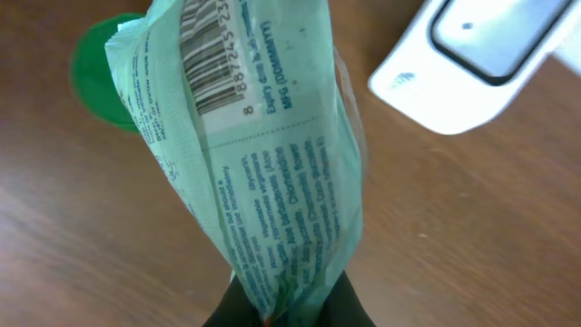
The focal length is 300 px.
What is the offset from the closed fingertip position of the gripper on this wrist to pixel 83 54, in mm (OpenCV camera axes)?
(-116, -97, 71)

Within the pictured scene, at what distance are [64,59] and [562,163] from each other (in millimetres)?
463

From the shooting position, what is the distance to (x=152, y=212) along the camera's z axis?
9.63 inches

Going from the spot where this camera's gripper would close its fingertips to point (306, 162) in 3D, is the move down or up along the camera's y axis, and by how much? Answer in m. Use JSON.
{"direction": "up", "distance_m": 0.035}

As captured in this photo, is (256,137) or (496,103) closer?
(256,137)

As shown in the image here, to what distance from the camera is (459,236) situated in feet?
0.877

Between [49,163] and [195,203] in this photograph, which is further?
[49,163]

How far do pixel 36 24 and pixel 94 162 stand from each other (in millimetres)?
126

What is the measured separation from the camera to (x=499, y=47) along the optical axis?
20.3cm

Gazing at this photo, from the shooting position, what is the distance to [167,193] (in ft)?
0.809

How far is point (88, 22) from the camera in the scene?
24.9cm

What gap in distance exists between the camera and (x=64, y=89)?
0.244m

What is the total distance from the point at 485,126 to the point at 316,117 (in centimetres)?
28.6

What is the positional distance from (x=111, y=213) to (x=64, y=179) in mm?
47

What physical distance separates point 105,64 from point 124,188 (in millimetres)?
114

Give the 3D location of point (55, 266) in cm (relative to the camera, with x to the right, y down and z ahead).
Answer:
(-18.7, 8.4, 23.5)

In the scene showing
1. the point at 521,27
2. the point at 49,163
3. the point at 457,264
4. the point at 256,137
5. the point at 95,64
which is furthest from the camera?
the point at 457,264

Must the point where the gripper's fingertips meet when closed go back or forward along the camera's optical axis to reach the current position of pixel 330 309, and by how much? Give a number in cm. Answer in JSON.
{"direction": "back", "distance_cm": 3.7}

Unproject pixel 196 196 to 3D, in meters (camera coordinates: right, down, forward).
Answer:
(-0.019, 0.007, 0.062)

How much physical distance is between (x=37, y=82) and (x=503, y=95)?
36.4 cm

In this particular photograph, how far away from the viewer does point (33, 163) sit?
238mm

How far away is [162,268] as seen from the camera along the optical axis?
24.3cm

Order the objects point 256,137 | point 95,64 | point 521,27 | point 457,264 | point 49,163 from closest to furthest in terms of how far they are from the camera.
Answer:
point 256,137, point 95,64, point 521,27, point 49,163, point 457,264

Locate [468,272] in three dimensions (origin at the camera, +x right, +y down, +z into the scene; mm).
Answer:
(165, 101, 266)

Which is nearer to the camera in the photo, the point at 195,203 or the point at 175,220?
the point at 195,203

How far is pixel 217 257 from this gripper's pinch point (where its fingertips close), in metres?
0.170

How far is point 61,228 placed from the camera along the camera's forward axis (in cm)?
23.7
